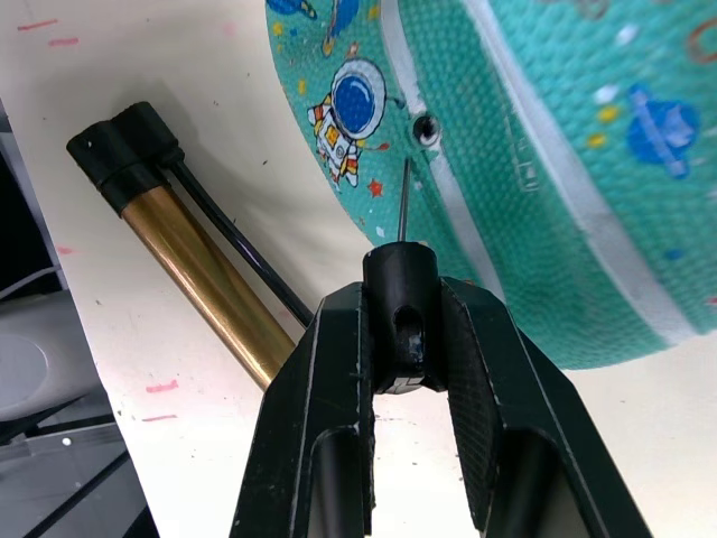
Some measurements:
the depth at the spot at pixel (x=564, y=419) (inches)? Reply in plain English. The spot at pixel (x=564, y=419) appears at a camera distance of 2.5 inches.
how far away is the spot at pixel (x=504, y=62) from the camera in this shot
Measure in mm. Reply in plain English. The range from the camera to the spot at pixel (x=504, y=62) is 79 millimeters.
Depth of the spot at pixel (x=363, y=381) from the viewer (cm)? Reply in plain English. Seen from the camera, the spot at pixel (x=363, y=381) lies at a depth of 6.7 centimeters.
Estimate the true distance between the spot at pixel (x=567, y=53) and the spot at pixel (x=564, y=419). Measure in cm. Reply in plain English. The straight-line distance between the spot at pixel (x=567, y=53) and the spot at pixel (x=564, y=419) is 5.8 centimeters.
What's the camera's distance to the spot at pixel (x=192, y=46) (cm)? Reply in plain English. The range from the camera to the spot at pixel (x=192, y=46) is 21.8 centimeters.
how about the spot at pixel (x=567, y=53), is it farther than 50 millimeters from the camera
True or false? True.
